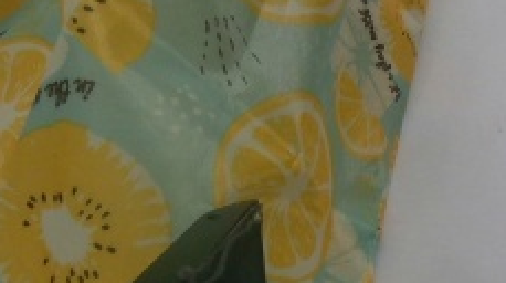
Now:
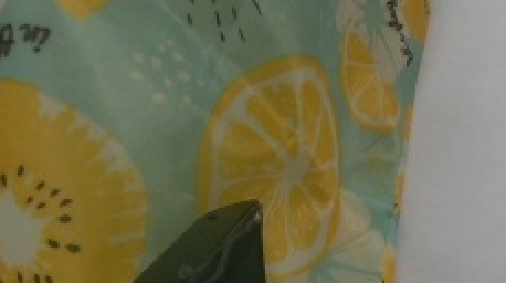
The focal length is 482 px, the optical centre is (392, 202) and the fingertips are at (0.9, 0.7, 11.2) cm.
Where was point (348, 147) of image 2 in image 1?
[340, 171]
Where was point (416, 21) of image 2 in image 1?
[404, 61]
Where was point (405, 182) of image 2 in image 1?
[387, 206]
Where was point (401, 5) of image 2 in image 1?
[388, 48]
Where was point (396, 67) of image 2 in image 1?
[384, 102]
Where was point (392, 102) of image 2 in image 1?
[379, 133]
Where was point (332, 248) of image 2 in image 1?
[326, 261]
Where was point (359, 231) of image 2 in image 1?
[346, 248]
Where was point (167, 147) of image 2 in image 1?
[184, 168]
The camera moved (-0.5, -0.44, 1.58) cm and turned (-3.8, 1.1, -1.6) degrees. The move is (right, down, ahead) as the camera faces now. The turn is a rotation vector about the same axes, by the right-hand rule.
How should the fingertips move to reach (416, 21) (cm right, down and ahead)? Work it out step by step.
In image 1: (404, 61)
Lens distortion: small
Corrected for the turn = (404, 61) rotated by (3.8, -1.1, 1.6) degrees = (399, 26)
Disparity in x = 399 − 416 = -17 px
Pixels from centre = 399 − 392 = 7 px
Depth = (focal length × move right − pixels from centre × move ahead) ÷ disparity = (482 × (-0.5) − 7 × 1.58) ÷ (-17) = (-241 − 11.06) ÷ (-17) = -252.06 ÷ (-17) = 14.8 cm
Right of the camera = (x − centre x) × depth ÷ focal length = (416 − 392) × 14.8 ÷ 482 = 0.7 cm
Down from the camera = (y − centre y) × depth ÷ focal length = (21 − 202) × 14.8 ÷ 482 = -5.6 cm
From the fingertips = (right, down, depth) − fingertips = (0.7, -5.6, 14.8) − (0.9, 0.7, 11.2) = (-0.2, -6.3, 3.6) cm
Between the fingers? no
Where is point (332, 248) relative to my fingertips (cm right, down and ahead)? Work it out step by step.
In image 1: (326, 261)
Lens distortion: small
Corrected for the turn = (326, 261) rotated by (3.8, -1.1, 1.6) degrees = (316, 227)
Disparity in y = 227 − 248 = -21 px
Pixels from centre = 227 − 202 = 25 px
Depth = (focal length × move down − pixels from centre × move ahead) ÷ disparity = (482 × (-0.44) − 25 × 1.58) ÷ (-21) = (-212.08 − 39.5) ÷ (-21) = -251.58 ÷ (-21) = 12.0 cm
Right of the camera = (x − centre x) × depth ÷ focal length = (332 − 392) × 12.0 ÷ 482 = -1.5 cm
Down from the camera = (y − centre y) × depth ÷ focal length = (248 − 202) × 12.0 ÷ 482 = 1.1 cm
From the fingertips = (right, down, depth) − fingertips = (-1.5, 1.1, 12.0) − (0.9, 0.7, 11.2) = (-2.4, 0.4, 0.8) cm
Between the fingers? maybe
